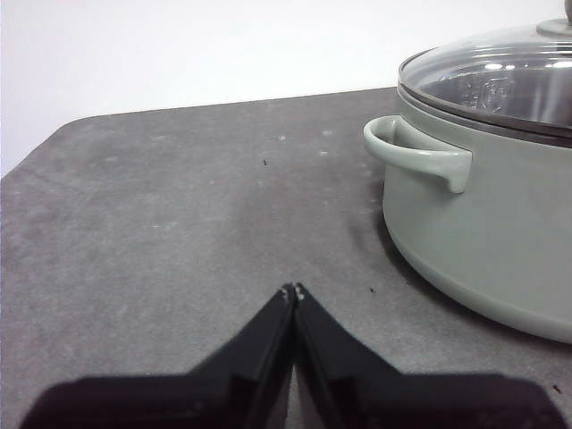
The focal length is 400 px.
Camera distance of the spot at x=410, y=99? 255 mm
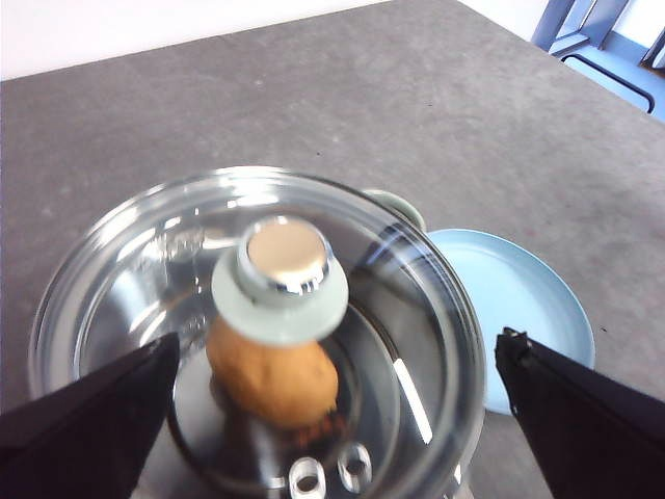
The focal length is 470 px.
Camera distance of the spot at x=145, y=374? 110 mm
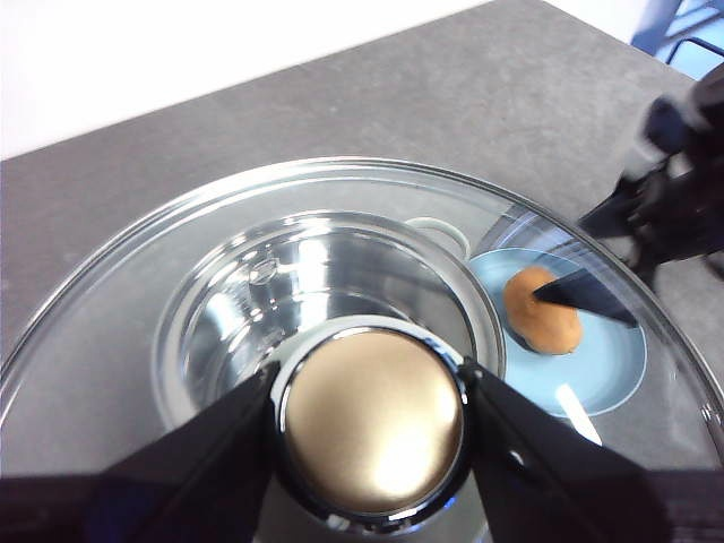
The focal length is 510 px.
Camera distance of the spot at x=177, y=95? 752 mm
